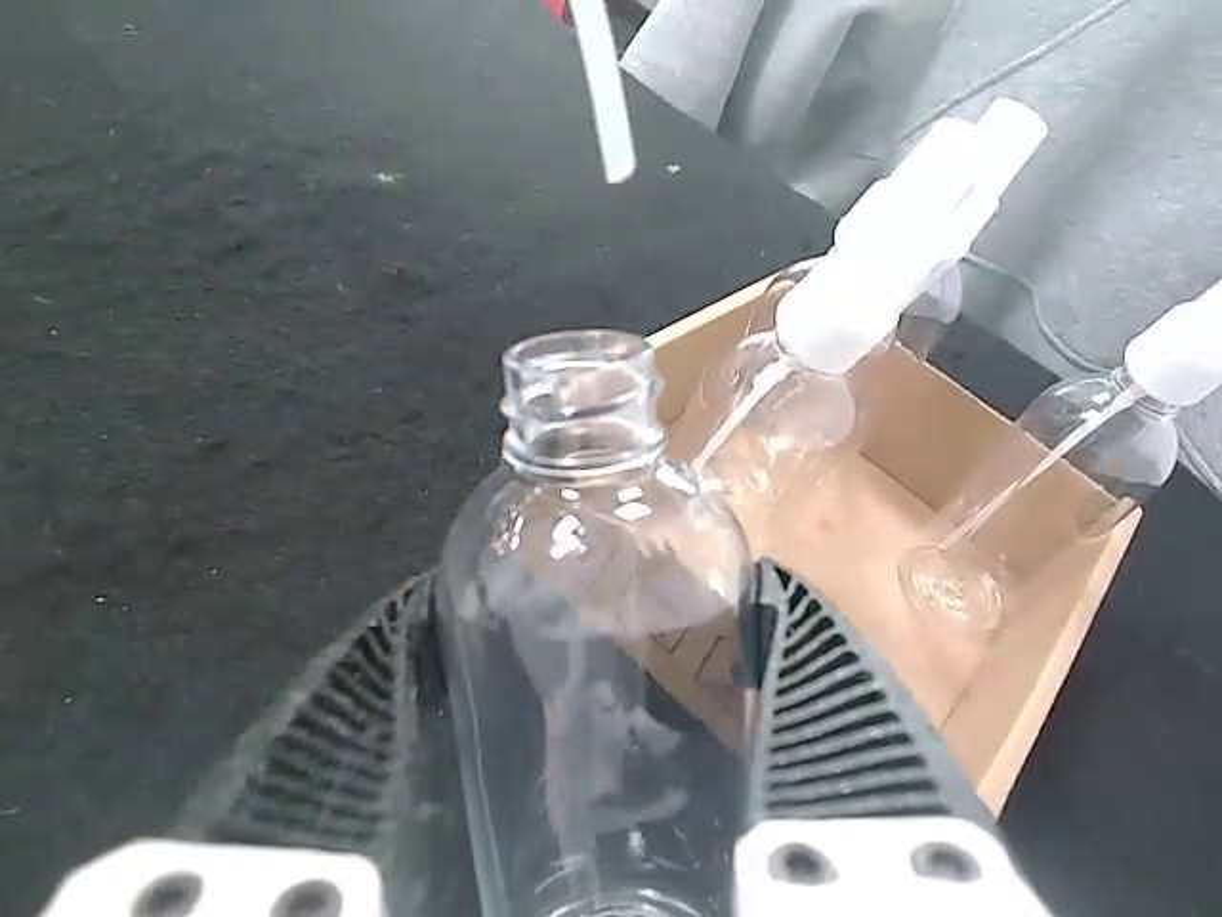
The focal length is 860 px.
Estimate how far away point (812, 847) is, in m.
0.077
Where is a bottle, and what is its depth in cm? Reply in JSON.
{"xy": [596, 574], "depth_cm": 10.7}
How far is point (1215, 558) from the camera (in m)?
0.356
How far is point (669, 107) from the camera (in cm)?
49.7
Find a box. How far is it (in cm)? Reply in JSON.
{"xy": [986, 692], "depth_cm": 24.6}
